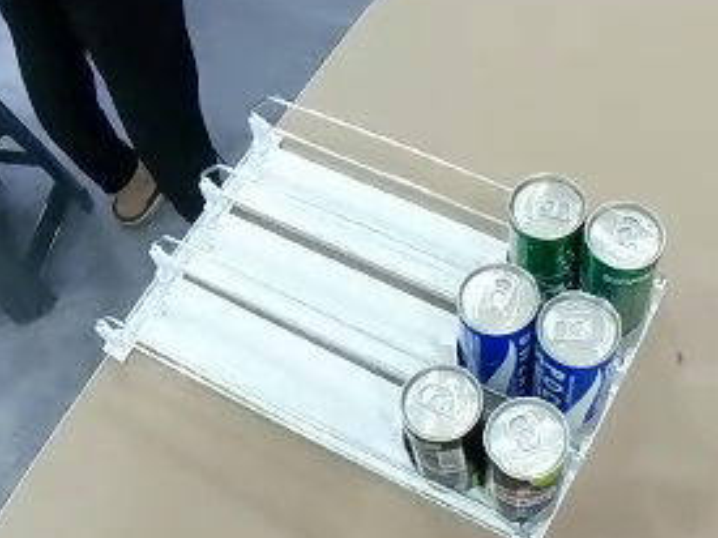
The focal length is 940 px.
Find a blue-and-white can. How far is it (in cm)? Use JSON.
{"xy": [578, 332], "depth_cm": 56.2}
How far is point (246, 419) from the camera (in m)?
0.714
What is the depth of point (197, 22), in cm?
213.8
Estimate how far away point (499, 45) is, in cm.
84.7
